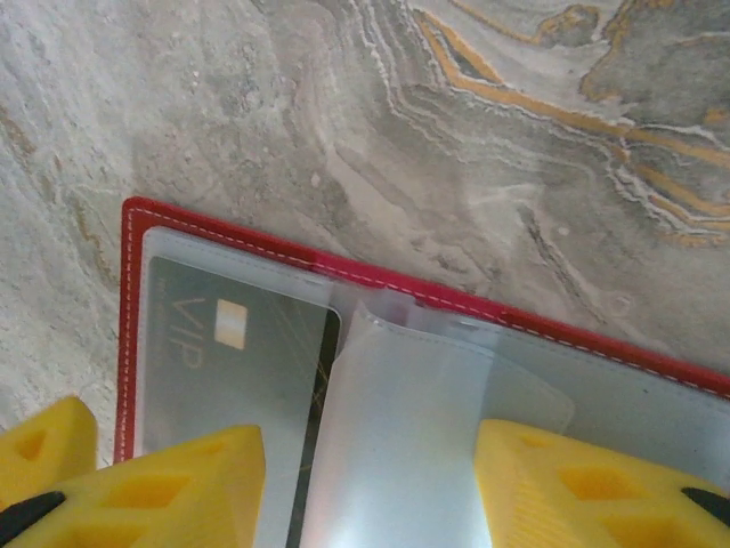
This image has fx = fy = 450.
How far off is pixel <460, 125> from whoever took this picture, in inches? 3.4 inches
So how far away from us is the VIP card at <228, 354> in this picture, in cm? 10.8 centimeters
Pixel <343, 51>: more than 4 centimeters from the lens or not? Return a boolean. true
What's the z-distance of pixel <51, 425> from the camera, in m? 0.089 meters
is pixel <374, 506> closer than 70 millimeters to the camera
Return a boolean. false
